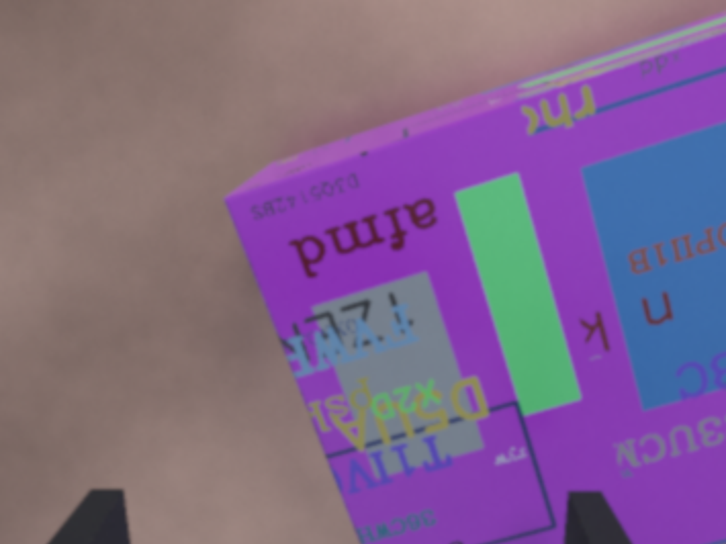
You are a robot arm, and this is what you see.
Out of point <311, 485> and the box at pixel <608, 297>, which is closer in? The box at pixel <608, 297>.
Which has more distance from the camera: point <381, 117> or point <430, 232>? Point <381, 117>.
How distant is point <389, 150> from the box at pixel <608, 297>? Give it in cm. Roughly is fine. Around 6 cm.
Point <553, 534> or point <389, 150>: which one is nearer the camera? Point <389, 150>.
